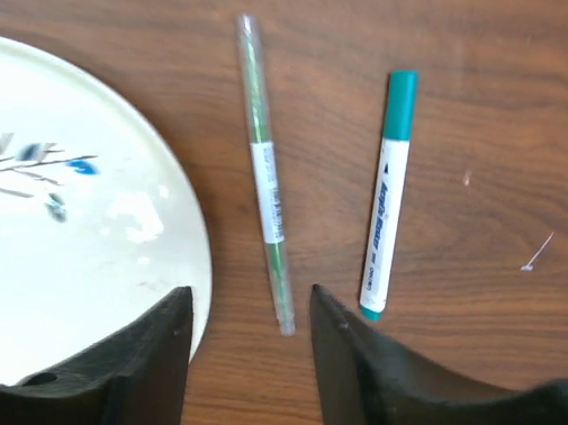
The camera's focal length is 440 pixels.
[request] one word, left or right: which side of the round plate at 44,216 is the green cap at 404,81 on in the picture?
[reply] Right.
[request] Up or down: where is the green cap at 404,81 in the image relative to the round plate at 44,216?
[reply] Up.
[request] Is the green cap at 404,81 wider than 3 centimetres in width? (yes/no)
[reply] No.
